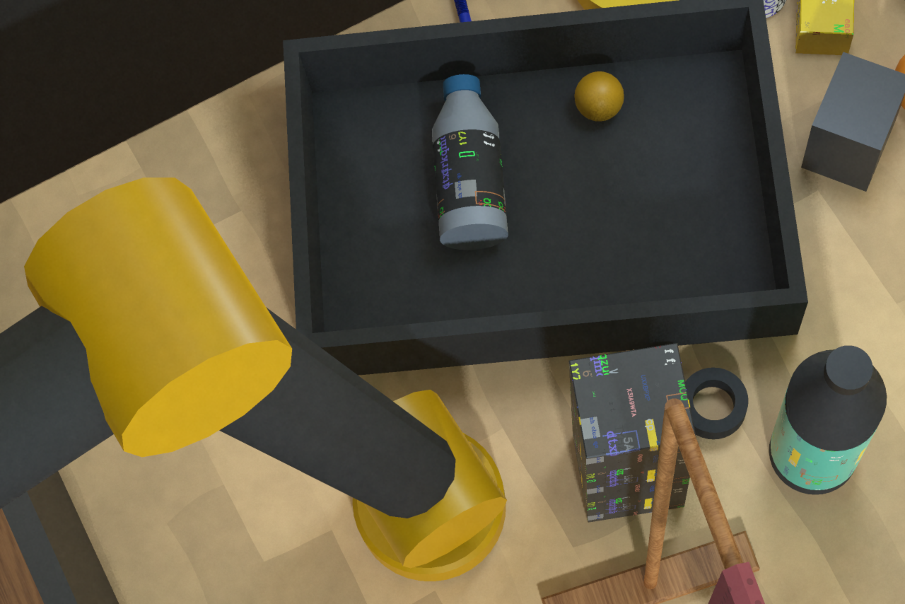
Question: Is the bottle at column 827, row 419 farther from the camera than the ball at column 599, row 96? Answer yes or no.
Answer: No

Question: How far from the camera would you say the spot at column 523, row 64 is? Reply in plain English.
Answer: It's about 1.5 meters away.

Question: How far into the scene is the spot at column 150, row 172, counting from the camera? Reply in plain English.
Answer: The spot at column 150, row 172 sits about 1.5 meters away.

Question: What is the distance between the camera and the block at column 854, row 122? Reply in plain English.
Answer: It's 1.4 meters away.

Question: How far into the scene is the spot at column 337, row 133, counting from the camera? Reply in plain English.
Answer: Around 1.5 meters.

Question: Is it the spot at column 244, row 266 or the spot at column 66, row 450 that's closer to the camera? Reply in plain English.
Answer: The spot at column 66, row 450 is closer.

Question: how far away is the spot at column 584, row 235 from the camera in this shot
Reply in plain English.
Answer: Around 1.4 meters.

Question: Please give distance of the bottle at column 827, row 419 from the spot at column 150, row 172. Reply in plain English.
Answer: The distance is about 0.6 meters.

